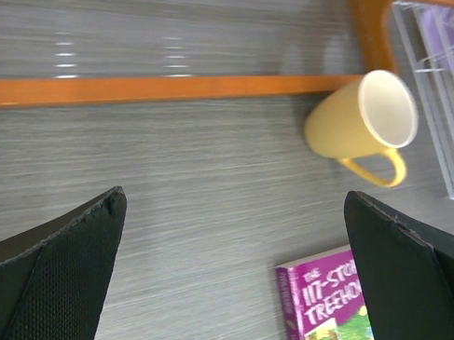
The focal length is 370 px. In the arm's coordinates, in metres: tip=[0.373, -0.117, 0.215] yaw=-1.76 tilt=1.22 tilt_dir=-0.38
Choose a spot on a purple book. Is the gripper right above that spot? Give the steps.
Purple book: pixel (329, 330)
Going straight down, the gripper lands at: (132, 230)
Gap right in the picture ≈ 0.197 m
Gap up in the picture ≈ -0.092 m
Picture right, in the arm's axes = (cos(yaw), sin(yaw)) = (cos(-1.76), sin(-1.76)) = (-0.188, -0.982)
Picture up, in the arm's axes = (-sin(yaw), cos(yaw)) = (0.982, -0.188)
Move = gap right × picture right + gap up × picture up = 0.197 × (-0.188, -0.982) + (-0.092) × (0.982, -0.188) = (-0.127, -0.176) m
Goal = tip + move = (0.373, -0.117) + (-0.127, -0.176) = (0.246, -0.293) m
Length of the move = √((-0.127)² + (-0.176)²) = 0.217 m
Lined up (within 0.02 m)? 0.217 ≥ 0.02, so no
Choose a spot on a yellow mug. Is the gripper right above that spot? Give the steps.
Yellow mug: pixel (368, 127)
Going straight down, the gripper lands at: (132, 230)
Gap right in the picture ≈ 0.186 m
Gap up in the picture ≈ 0.094 m
Picture right, in the arm's axes = (cos(yaw), sin(yaw)) = (cos(-1.76), sin(-1.76)) = (-0.188, -0.982)
Picture up, in the arm's axes = (-sin(yaw), cos(yaw)) = (0.982, -0.188)
Move = gap right × picture right + gap up × picture up = 0.186 × (-0.188, -0.982) + 0.094 × (0.982, -0.188) = (0.057, -0.200) m
Goal = tip + move = (0.373, -0.117) + (0.057, -0.200) = (0.430, -0.317) m
Length of the move = √(0.057² + (-0.200)²) = 0.208 m
Lined up (within 0.02 m)? 0.208 ≥ 0.02, so no
